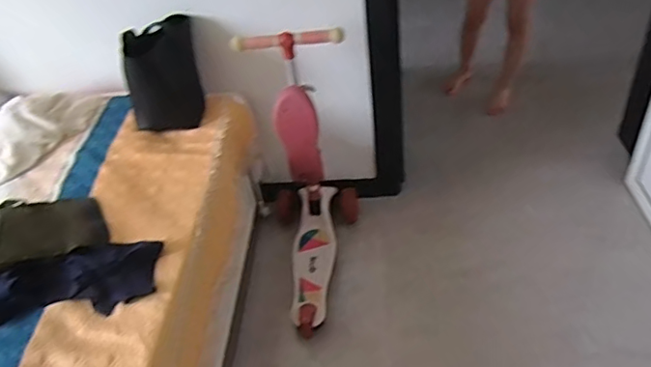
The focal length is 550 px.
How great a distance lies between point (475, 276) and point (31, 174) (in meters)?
1.256

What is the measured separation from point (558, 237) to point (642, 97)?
19.18 inches

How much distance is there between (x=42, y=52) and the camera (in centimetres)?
178.8

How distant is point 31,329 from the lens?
1052mm

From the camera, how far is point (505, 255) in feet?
5.558

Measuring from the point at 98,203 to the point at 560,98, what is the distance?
165.4cm

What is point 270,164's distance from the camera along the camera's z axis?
70.46 inches

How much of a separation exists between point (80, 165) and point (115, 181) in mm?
113

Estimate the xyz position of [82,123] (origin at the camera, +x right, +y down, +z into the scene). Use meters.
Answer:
(-0.675, -0.168, 1.528)

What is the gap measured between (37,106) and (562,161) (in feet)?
5.507

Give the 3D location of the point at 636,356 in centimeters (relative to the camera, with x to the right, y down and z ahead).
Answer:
(76.1, 42.4, 135.2)

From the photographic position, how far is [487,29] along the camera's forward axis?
2.136 m

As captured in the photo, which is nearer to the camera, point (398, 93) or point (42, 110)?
point (42, 110)

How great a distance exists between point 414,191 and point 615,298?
2.331ft

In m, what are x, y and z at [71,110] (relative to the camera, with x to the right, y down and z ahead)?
(-0.709, -0.204, 1.537)

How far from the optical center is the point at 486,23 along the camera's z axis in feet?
6.970

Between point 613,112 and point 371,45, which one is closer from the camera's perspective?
point 371,45

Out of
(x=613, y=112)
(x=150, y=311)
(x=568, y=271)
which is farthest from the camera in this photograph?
(x=613, y=112)

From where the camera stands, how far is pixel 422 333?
1.445 m

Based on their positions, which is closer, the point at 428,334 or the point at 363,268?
the point at 428,334

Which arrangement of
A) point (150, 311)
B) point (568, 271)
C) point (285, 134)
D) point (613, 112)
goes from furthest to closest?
point (613, 112), point (568, 271), point (285, 134), point (150, 311)

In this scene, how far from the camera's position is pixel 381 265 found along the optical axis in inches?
66.75

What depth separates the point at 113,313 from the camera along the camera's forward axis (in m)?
1.084
